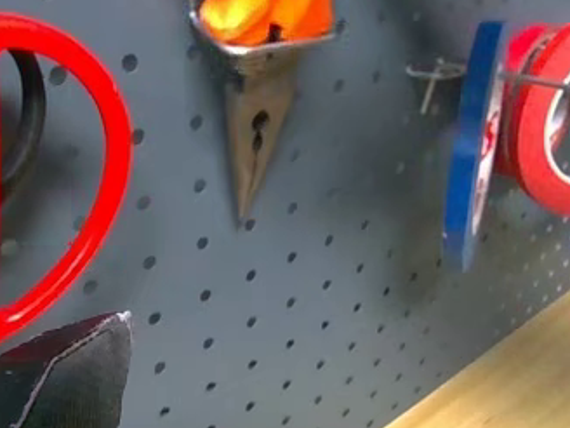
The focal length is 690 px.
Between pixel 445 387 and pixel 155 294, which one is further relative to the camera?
pixel 445 387

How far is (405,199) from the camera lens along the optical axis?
0.354 m

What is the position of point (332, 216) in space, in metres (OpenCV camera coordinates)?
(0.022, 0.002, 0.319)

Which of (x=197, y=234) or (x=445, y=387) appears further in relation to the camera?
(x=445, y=387)

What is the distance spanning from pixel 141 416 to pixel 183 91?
0.136m

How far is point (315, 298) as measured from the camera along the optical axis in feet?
1.095

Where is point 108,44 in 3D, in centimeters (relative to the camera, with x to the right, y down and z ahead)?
(-5.4, -5.2, 21.7)

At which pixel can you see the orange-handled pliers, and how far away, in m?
(261, 28), 0.229 m

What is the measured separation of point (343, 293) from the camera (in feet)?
1.137

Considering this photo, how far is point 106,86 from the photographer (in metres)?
0.175

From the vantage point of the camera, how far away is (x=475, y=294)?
448mm

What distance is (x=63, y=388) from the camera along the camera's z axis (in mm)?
78

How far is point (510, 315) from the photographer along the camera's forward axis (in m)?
0.503

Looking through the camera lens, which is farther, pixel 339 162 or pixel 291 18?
pixel 339 162

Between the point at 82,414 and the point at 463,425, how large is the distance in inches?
15.35

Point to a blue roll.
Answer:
[483, 141]

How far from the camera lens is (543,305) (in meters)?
0.537

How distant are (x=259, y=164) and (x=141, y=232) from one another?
0.169 ft

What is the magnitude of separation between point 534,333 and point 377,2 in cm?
32.6
